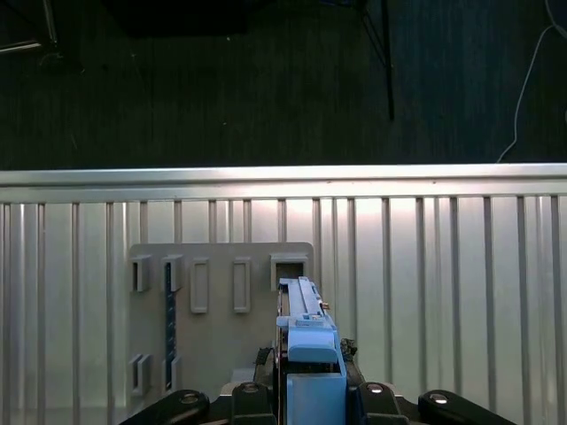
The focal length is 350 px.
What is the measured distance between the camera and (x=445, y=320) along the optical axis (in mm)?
400

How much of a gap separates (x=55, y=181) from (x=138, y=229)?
11.1 cm

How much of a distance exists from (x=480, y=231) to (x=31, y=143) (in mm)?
1404

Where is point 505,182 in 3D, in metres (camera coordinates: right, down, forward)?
(0.258, -0.039, 0.404)

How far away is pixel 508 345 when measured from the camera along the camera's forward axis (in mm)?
400

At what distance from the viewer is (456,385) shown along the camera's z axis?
0.40 metres

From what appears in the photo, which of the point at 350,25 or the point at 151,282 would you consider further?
the point at 350,25

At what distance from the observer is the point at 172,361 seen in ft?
1.23

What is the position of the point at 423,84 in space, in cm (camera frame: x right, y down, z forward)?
(49.6, -46.7, 123.2)

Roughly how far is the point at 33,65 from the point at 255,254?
4.332 ft

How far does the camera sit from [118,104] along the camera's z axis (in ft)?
4.00

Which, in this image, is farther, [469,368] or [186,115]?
[186,115]

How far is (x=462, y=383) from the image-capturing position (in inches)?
15.72

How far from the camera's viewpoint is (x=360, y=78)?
122.7cm

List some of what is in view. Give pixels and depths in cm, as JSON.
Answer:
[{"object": "grey fixture plate", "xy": [222, 305], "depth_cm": 38.7}]

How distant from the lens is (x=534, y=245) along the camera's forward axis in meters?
0.40

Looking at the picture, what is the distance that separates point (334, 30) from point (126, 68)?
74.6cm
